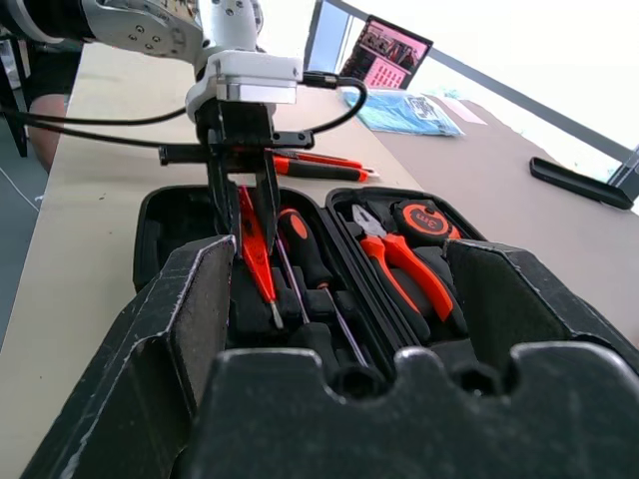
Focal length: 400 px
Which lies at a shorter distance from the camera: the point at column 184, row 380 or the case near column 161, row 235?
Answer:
point at column 184, row 380
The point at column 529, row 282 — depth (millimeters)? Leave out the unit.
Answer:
69
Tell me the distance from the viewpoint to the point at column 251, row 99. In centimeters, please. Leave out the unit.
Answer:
23.1
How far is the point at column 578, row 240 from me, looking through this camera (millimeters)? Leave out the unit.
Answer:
498
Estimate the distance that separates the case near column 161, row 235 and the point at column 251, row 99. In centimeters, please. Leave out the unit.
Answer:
11.5
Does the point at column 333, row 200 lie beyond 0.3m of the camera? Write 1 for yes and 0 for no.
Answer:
1
